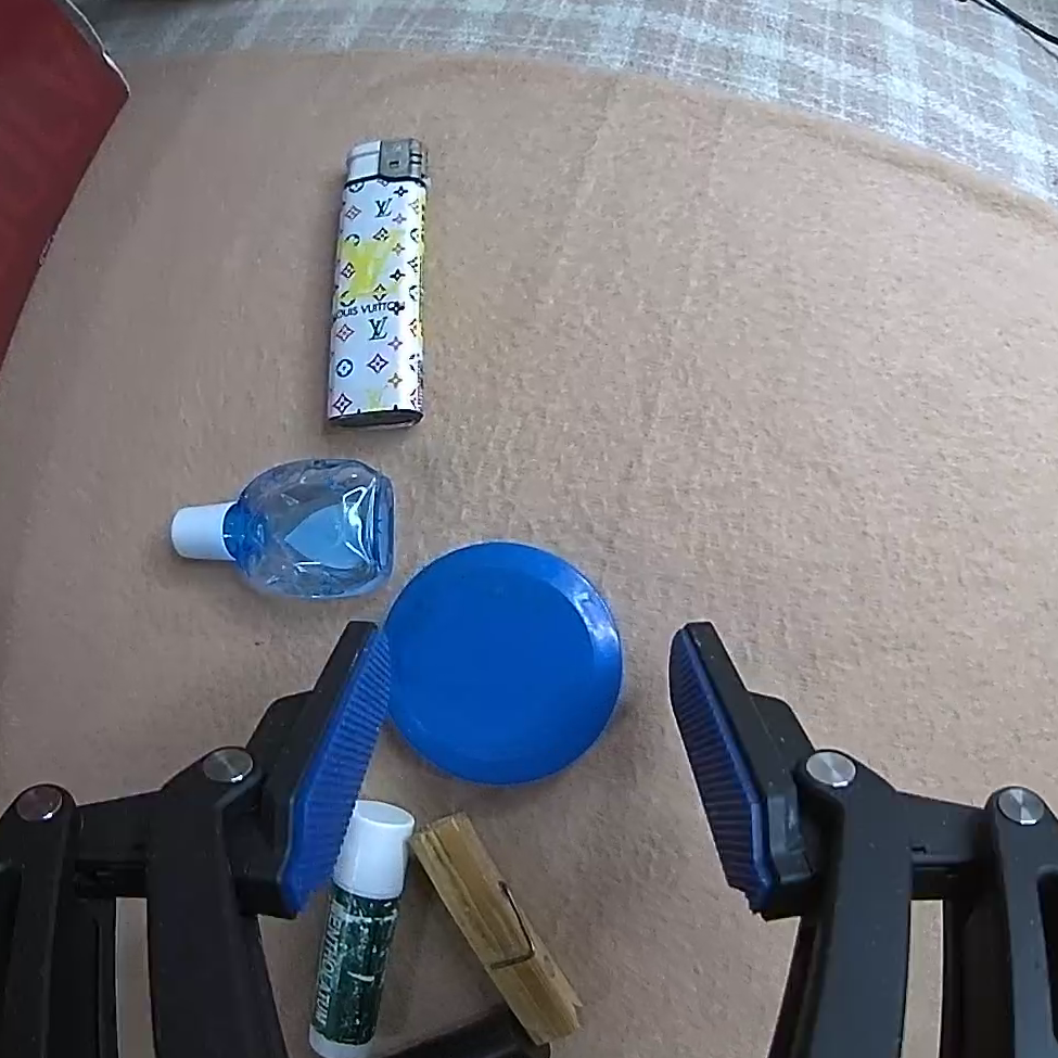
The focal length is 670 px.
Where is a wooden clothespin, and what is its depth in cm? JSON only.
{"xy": [498, 939], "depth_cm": 11.5}
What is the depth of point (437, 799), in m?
0.14
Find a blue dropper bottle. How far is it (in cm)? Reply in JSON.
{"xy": [308, 526], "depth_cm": 14.1}
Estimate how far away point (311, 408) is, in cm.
16.1
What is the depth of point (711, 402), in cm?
15.0
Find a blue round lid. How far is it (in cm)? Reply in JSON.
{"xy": [506, 662], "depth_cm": 12.8}
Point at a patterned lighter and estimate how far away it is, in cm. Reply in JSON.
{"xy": [381, 288], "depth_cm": 15.6}
